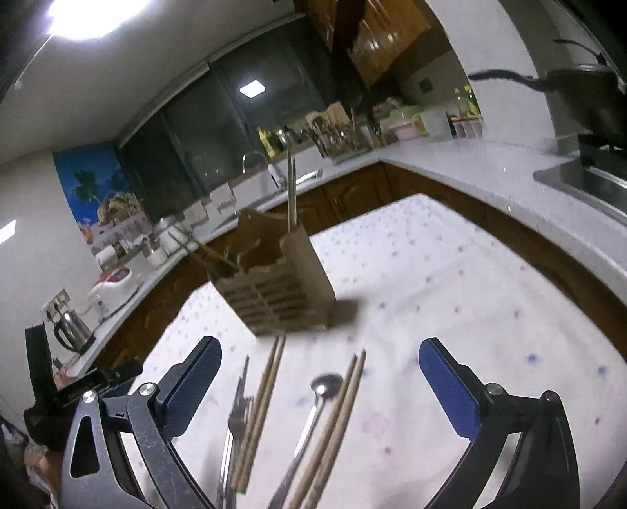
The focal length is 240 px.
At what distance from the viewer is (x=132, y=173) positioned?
180.9cm

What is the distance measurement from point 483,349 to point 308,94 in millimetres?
2042

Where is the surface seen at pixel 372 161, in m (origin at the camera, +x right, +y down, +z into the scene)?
(0.287, -0.575, 1.176)

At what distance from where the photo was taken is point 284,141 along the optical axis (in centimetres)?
166.0

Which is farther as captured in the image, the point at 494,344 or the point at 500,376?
the point at 494,344

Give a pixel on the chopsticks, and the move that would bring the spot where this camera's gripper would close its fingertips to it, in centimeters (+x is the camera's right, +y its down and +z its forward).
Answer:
(333, 422), offset (1.3, 11.0, 6.8)

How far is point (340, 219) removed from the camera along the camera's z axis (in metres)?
1.343

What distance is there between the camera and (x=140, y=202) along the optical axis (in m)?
1.912

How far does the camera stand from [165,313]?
1.176 m

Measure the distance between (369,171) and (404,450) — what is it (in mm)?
1276

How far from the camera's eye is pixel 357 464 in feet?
0.493

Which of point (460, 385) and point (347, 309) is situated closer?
point (460, 385)

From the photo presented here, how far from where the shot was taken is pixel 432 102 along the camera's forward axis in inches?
45.62

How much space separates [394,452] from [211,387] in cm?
27.7

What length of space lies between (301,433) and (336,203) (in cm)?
122.6

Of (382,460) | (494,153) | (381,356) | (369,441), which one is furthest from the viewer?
(494,153)

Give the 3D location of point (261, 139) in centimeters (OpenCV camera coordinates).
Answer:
(-42.1, -97.0, 157.9)

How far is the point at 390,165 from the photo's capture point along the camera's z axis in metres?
1.018
